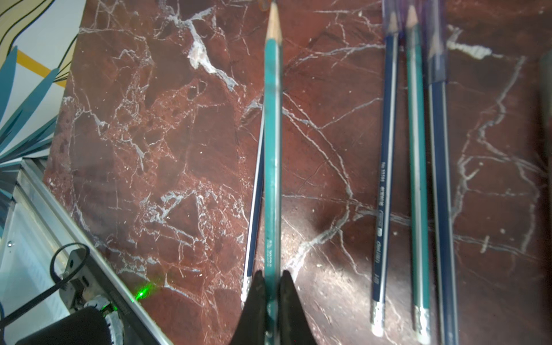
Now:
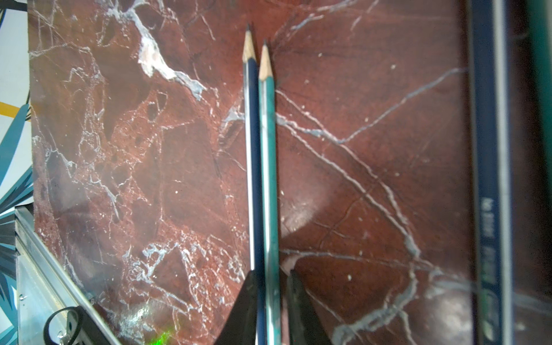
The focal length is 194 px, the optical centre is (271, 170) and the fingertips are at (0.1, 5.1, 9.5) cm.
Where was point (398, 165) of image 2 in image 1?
[346, 145]
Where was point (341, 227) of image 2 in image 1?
[312, 179]
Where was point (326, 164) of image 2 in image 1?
[308, 141]
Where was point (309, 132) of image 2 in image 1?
[301, 121]
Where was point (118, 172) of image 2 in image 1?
[151, 134]
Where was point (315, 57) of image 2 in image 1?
[310, 78]
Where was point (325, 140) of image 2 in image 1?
[310, 126]
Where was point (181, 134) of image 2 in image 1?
[212, 112]
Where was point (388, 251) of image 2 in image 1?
[336, 194]
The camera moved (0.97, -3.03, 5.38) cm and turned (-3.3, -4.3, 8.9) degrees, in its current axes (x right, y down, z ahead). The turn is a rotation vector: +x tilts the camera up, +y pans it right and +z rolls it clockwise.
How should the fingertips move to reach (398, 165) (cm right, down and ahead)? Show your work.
In image 1: (346, 145)
Lens distortion: small
With the camera's turn undone = (346, 145) rotated by (3.3, 4.3, -8.9) degrees = (358, 120)
Parallax in y = 120 − 165 = -45 px
Pixels from centre = 120 − 170 = -50 px
Depth = (focal length × move down − pixels from centre × move ahead) ÷ parallax = (194 × (-3.03) − (-50) × 5.38) ÷ (-45) = (-587.82 − (-269)) ÷ (-45) = -318.82 ÷ (-45) = 7.1 cm
Right of the camera = (x − centre x) × depth ÷ focal length = (398 − 271) × 7.1 ÷ 194 = 4.6 cm
Down from the camera = (y − centre y) × depth ÷ focal length = (165 − 170) × 7.1 ÷ 194 = -0.2 cm
Offset = (right, down, depth) − fingertips = (4.6, -0.2, 7.1) − (0.1, 5.1, 9.5) = (4.5, -5.3, -2.4) cm
Would closing now pinch that exact spot? no
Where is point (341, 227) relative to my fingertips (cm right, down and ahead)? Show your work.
In image 1: (312, 179)
Lens distortion: small
With the camera's turn undone = (312, 179) rotated by (3.3, 4.3, -8.9) degrees = (327, 160)
Parallax in y = 160 − 227 = -67 px
Pixels from centre = 160 − 170 = -10 px
Depth = (focal length × move down − pixels from centre × move ahead) ÷ parallax = (194 × (-3.03) − (-10) × 5.38) ÷ (-67) = (-587.82 − (-53.8)) ÷ (-67) = -534.02 ÷ (-67) = 8.0 cm
Right of the camera = (x − centre x) × depth ÷ focal length = (341 − 271) × 8.0 ÷ 194 = 2.9 cm
Down from the camera = (y − centre y) × depth ÷ focal length = (227 − 170) × 8.0 ÷ 194 = 2.4 cm
Offset = (right, down, depth) − fingertips = (2.9, 2.4, 8.0) − (0.1, 5.1, 9.5) = (2.8, -2.7, -1.5) cm
Would closing now pinch that exact spot? no
